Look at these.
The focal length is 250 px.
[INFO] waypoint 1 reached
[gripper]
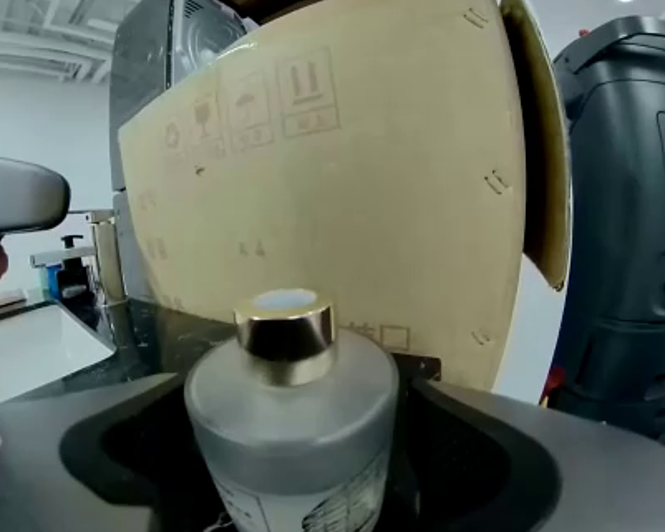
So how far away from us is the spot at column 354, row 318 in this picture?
23.9 centimetres
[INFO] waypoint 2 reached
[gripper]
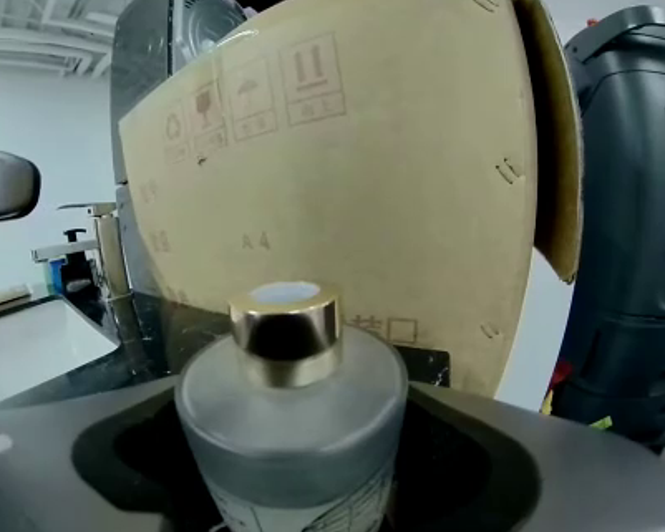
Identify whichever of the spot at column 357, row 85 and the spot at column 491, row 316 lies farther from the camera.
the spot at column 491, row 316
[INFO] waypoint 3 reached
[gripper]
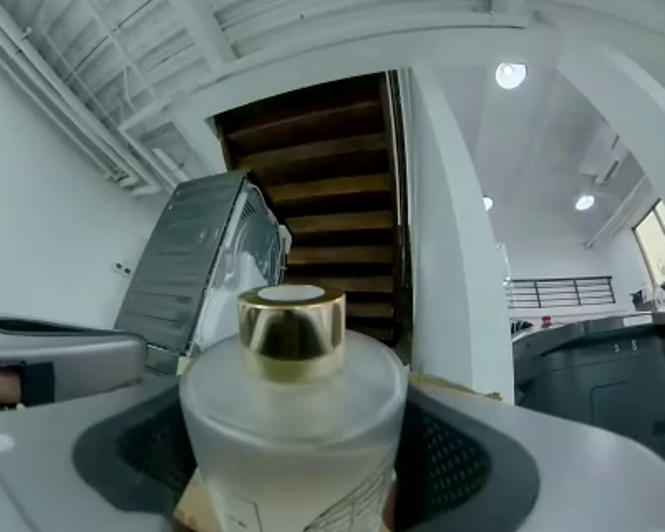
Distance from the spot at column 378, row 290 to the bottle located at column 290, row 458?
197.3 centimetres
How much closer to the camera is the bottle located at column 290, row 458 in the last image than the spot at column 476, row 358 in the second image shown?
16.7 centimetres
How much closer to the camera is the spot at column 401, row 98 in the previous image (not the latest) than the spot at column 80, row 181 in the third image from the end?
135.0 centimetres
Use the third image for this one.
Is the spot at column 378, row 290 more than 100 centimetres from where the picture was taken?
yes
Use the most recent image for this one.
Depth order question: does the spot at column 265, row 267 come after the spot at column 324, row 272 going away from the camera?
no
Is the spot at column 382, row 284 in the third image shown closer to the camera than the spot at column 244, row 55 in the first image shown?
no
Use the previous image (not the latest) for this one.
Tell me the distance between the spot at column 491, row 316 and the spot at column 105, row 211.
53.8 centimetres
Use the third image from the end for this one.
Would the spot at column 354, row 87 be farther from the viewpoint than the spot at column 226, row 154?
no
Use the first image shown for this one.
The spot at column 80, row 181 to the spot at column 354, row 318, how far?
267.5 centimetres
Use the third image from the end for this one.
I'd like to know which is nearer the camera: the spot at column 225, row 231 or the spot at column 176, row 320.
the spot at column 225, row 231
